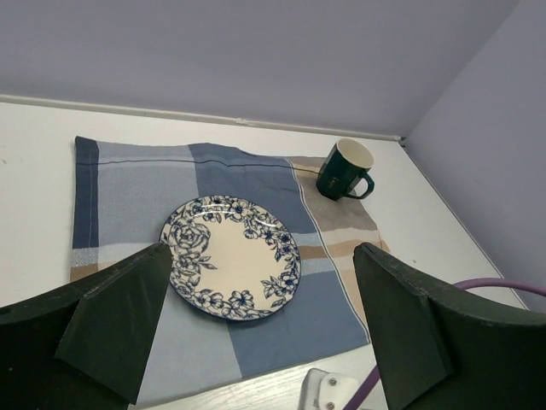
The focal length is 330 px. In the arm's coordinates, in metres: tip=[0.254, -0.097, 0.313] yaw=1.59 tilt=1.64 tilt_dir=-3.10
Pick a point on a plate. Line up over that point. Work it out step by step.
Plate: pixel (235, 269)
Spot straight below the gripper: (170, 406)
Gap right in the picture: about 0.058 m
Gap up in the picture: about 0.185 m
Picture right, in the arm's axes = (cos(yaw), sin(yaw)) = (cos(1.59), sin(1.59)) = (-0.019, 1.000)
Picture up, in the arm's axes = (-sin(yaw), cos(yaw)) = (-1.000, -0.019)
Move = gap right * picture right + gap up * picture up = 0.058 * (-0.019, 1.000) + 0.185 * (-1.000, -0.019) = (-0.186, 0.054) m
Target = tip + move = (0.254, -0.097) + (-0.186, 0.054) = (0.068, -0.043) m
Distance to move = sqrt((-0.186)^2 + 0.054^2) = 0.194 m
Lined up to begin with (within 0.02 m)? 0.194 >= 0.02, so no
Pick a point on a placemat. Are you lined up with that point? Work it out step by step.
Placemat: pixel (130, 185)
Spot straight below the gripper: (170, 406)
Gap right in the picture: about -0.122 m
Gap up in the picture: about 0.293 m
Picture right, in the arm's axes = (cos(yaw), sin(yaw)) = (cos(1.59), sin(1.59)) = (-0.019, 1.000)
Picture up, in the arm's axes = (-sin(yaw), cos(yaw)) = (-1.000, -0.019)
Move = gap right * picture right + gap up * picture up = -0.122 * (-0.019, 1.000) + 0.293 * (-1.000, -0.019) = (-0.291, -0.128) m
Target = tip + move = (0.254, -0.097) + (-0.291, -0.128) = (-0.037, -0.225) m
Distance to move = sqrt((-0.291)^2 + (-0.128)^2) = 0.318 m
Lined up (within 0.02 m)? 0.318 >= 0.02, so no
